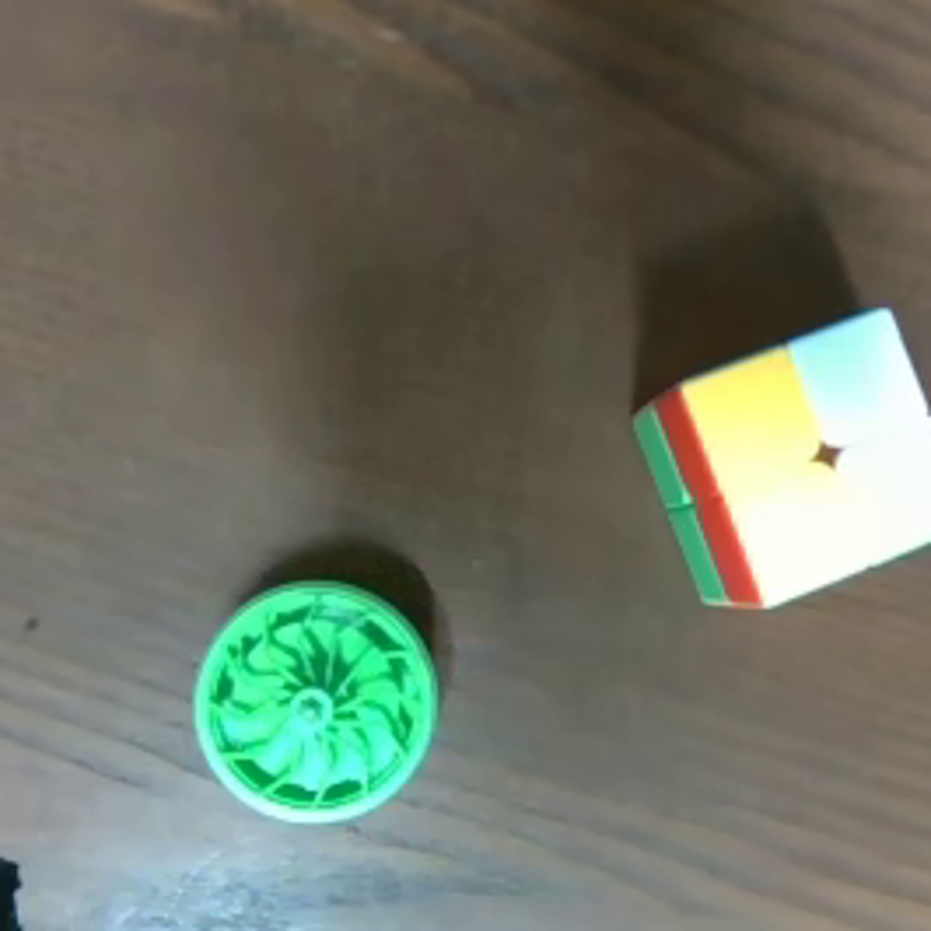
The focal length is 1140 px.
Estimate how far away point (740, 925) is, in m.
0.277
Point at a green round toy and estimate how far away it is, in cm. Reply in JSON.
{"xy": [313, 694], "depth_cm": 24.1}
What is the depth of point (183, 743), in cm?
26.3
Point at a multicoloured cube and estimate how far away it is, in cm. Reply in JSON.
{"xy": [796, 453], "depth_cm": 23.2}
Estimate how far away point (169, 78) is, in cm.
27.1
